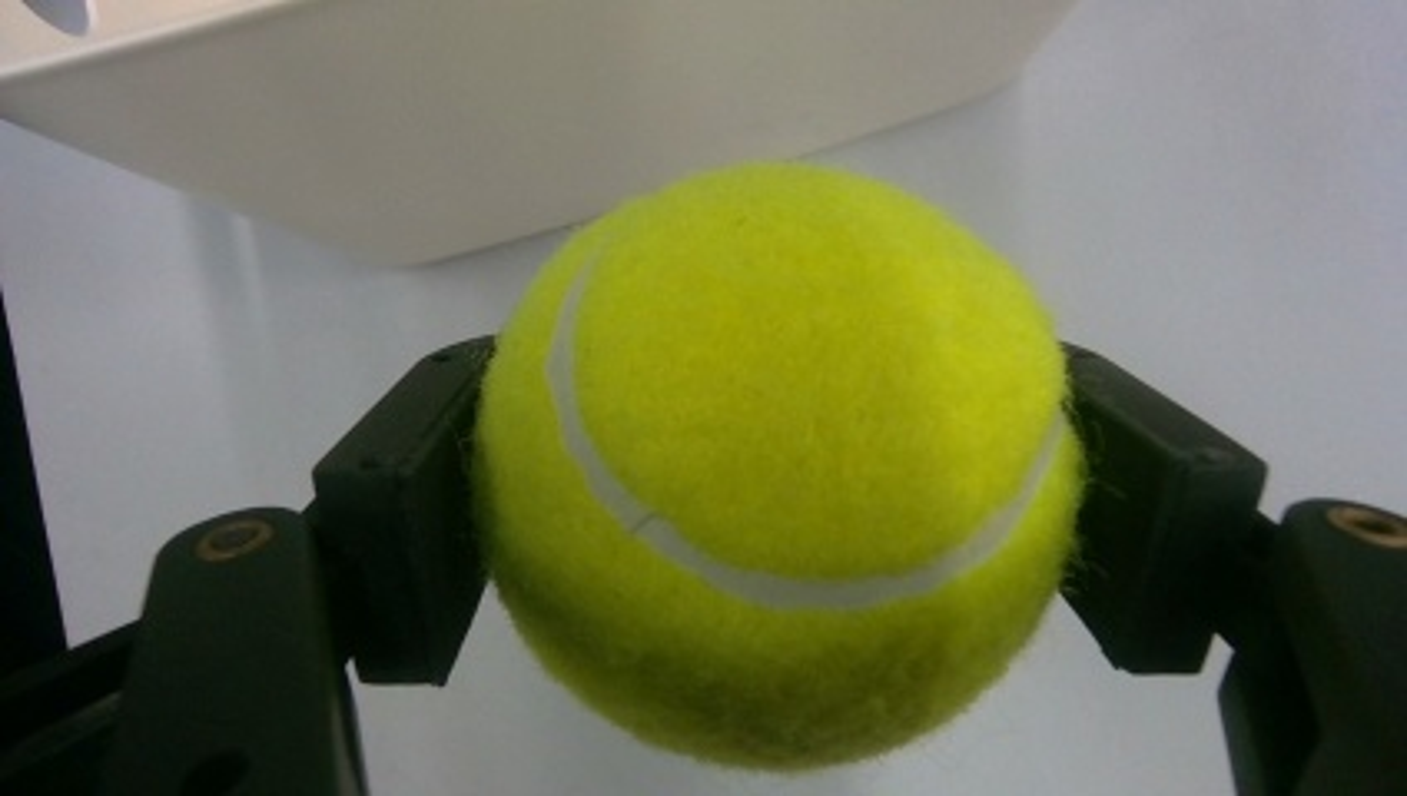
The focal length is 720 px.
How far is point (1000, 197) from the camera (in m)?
0.239
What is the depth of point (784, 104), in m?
0.185
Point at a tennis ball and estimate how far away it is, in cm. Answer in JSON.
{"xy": [774, 462], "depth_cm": 6.8}
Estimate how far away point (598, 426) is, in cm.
7.2
